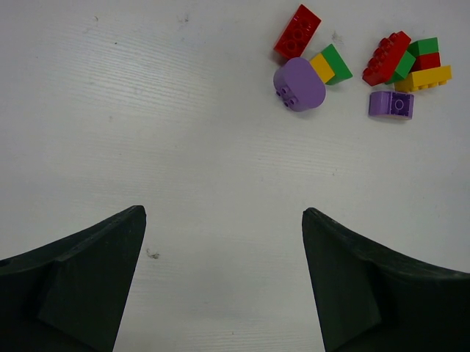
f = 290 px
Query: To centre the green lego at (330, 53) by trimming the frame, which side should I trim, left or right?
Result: Left
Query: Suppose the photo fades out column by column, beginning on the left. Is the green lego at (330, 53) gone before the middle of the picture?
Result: No
